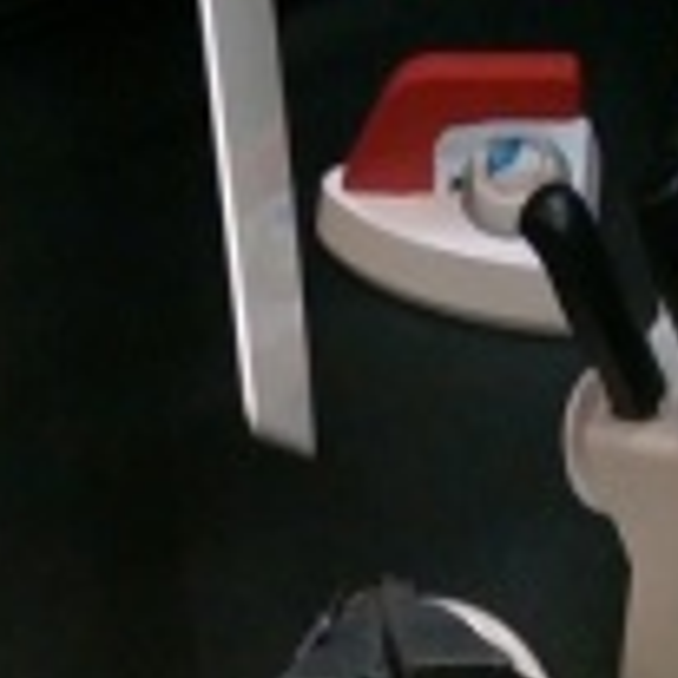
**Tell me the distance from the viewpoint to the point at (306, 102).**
0.57m.

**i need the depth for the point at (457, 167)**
0.47m.

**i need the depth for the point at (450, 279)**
0.46m.

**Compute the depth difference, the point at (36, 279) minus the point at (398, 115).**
0.08m.

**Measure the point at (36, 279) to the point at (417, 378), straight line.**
0.21m.

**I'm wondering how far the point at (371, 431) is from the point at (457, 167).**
0.10m.

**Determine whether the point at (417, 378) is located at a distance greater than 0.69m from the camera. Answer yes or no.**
No.

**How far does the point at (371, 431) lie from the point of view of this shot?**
0.44m.

